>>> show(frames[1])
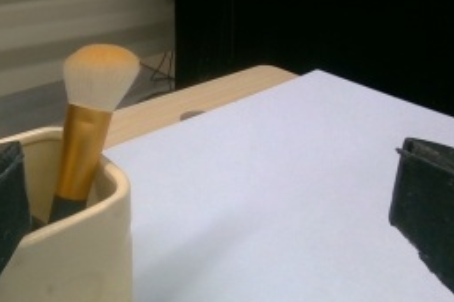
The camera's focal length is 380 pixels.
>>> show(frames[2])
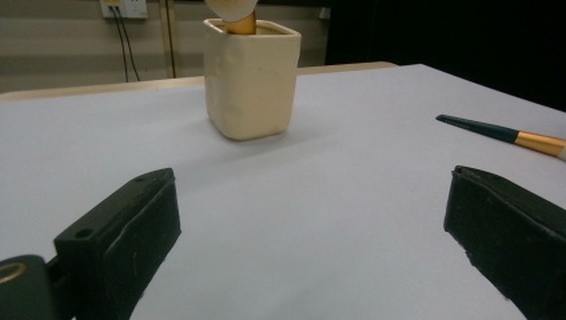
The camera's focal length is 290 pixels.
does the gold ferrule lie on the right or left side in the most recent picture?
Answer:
right
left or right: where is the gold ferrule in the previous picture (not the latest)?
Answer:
left
